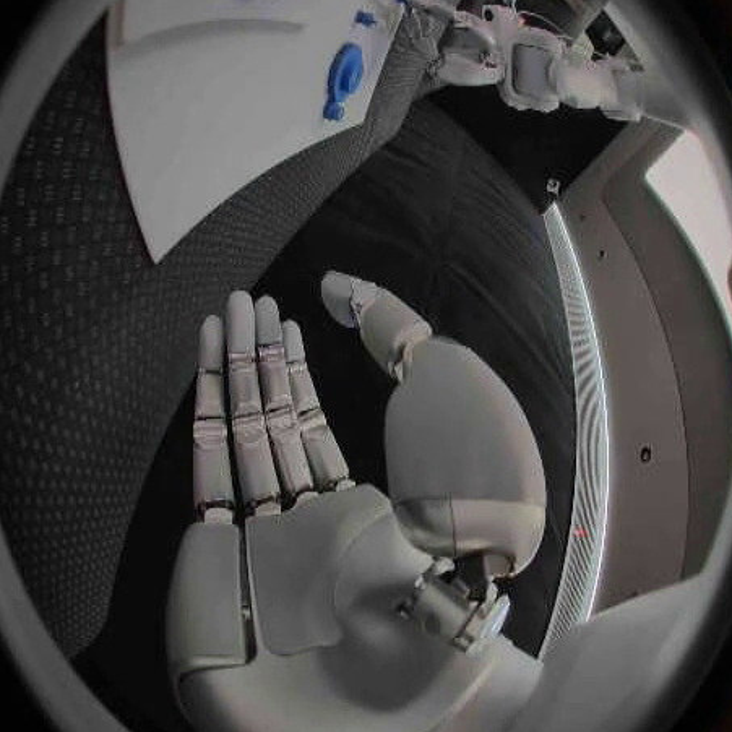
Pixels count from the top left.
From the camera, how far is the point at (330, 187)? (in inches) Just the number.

14.5

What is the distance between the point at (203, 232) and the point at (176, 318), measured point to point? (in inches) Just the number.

2.6

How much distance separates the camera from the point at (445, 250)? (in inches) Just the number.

43.2

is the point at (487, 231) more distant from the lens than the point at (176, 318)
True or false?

true

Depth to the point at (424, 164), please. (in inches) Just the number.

52.9

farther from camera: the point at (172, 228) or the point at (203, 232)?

point at (203, 232)

